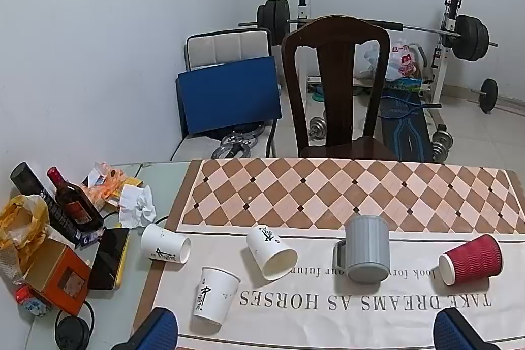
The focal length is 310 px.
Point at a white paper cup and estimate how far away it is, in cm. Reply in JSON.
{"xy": [274, 255], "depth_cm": 53.0}
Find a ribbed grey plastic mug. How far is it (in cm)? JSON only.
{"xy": [361, 255], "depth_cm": 52.1}
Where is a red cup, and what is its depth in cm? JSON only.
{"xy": [477, 260], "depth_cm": 50.4}
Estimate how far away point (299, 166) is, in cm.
76.0
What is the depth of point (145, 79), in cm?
95.6
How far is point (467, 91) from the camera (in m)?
2.312
